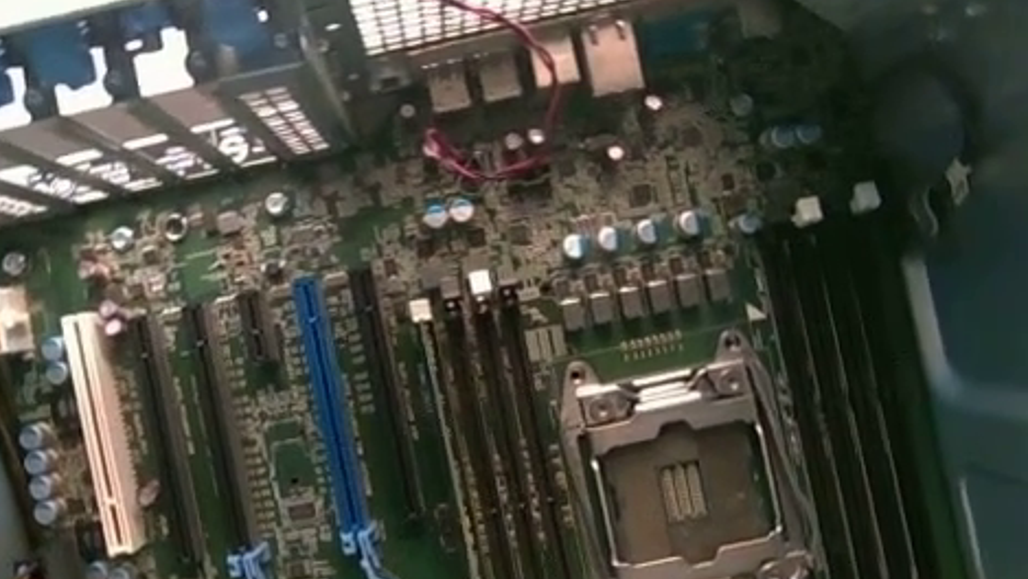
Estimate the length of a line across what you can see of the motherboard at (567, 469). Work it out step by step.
Real size ≈ 30.5 cm
Opposite edges: (86, 573), (917, 395)
Size in the image = √((917 − 86)² + (573 − 395)²) = 850 px
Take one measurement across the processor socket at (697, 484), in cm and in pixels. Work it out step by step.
Real size ≈ 7.7 cm
Opposite edges: (574, 509), (787, 467)
Size in the image = √((787 − 574)² + (509 − 467)²) = 217 px
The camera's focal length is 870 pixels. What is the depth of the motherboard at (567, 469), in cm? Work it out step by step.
Depth = focal length × real size ÷ size in the image = 870 × 30.5 ÷ 850 = 31.2 cm
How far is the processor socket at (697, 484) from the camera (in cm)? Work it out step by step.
Depth = focal length × real size ÷ size in the image = 870 × 7.7 ÷ 217 = 30.9 cm
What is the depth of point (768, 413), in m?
0.30
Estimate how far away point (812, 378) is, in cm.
30.7
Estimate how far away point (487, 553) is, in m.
0.31
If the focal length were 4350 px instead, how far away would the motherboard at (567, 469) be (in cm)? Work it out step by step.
Depth = focal length × real size ÷ size in the image = 4350 × 30.5 ÷ 850 = 156.1 cm
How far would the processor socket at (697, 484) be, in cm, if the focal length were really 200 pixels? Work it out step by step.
Depth = focal length × real size ÷ size in the image = 200 × 7.7 ÷ 217 = 7.1 cm
